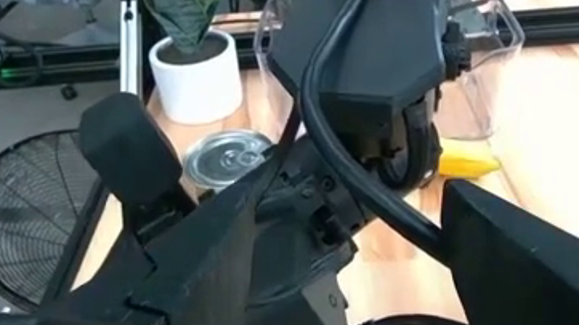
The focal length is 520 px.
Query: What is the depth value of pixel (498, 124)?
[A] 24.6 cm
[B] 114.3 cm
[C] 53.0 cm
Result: C
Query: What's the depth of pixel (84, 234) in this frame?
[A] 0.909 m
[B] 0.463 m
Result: B
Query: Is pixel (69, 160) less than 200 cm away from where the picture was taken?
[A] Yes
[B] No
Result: A
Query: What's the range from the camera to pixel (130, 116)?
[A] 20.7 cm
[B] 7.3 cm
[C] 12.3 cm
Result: A
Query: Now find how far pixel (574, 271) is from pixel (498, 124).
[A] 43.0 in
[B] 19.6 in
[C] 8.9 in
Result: B
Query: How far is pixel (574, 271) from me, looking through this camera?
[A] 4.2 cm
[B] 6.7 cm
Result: B
